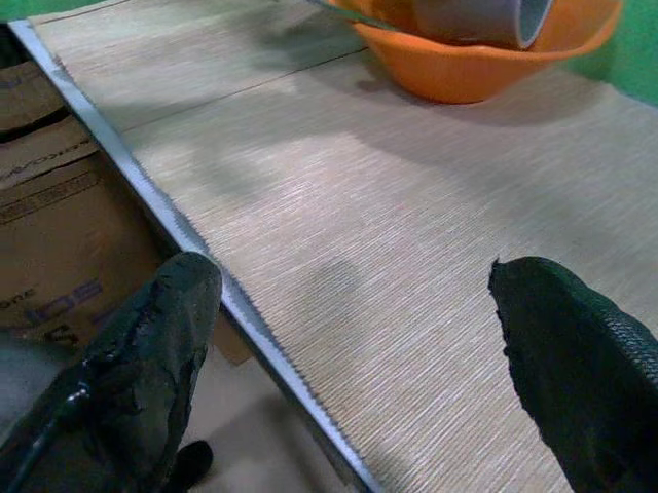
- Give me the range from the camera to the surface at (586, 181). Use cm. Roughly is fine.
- Around 22 cm.
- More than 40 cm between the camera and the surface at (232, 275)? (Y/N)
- N
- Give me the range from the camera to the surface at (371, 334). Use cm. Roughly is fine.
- 16 cm.
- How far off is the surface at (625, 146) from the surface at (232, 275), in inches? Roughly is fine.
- About 9 in.
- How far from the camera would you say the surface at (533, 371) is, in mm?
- 81 mm or so.
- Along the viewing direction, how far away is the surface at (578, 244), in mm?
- About 194 mm from the camera.
